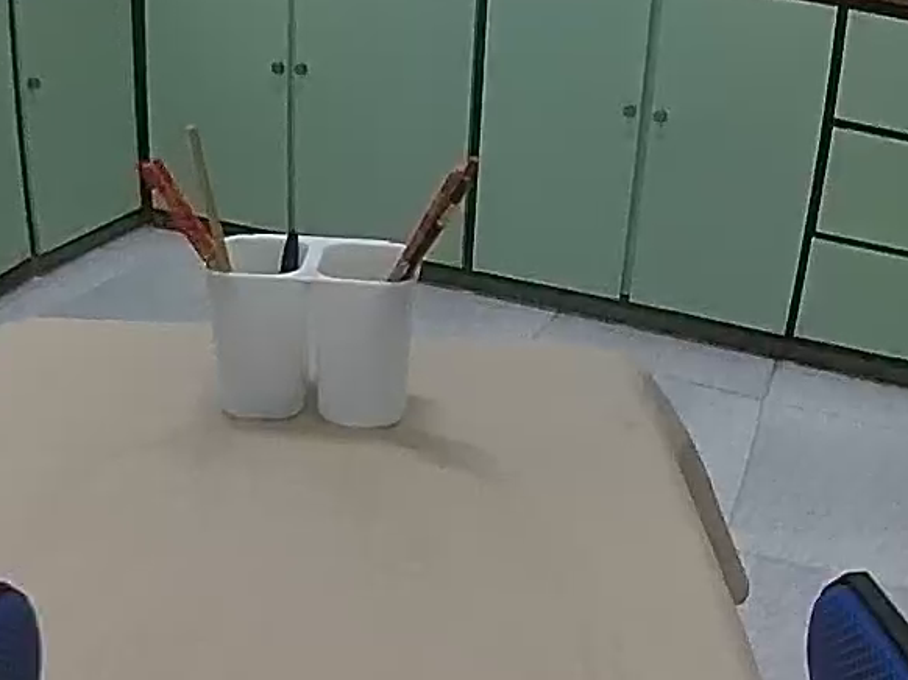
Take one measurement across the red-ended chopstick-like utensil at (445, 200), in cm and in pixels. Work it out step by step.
Actual size ≈ 10.4 cm
Opposite edges: (392, 281), (474, 157)
Size in pixels = √((474 - 392)² + (281 - 157)²) = 149 px
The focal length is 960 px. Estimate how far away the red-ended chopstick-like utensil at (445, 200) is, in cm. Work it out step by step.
Distance = focal length · actual size / size in pixels = 960 · 10.4 / 149 = 67.0 cm
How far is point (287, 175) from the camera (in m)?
2.298
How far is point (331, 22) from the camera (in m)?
2.095
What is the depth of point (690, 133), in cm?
184.1
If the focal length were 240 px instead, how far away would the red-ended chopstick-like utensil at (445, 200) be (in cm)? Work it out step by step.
Distance = focal length · actual size / size in pixels = 240 · 10.4 / 149 = 16.8 cm
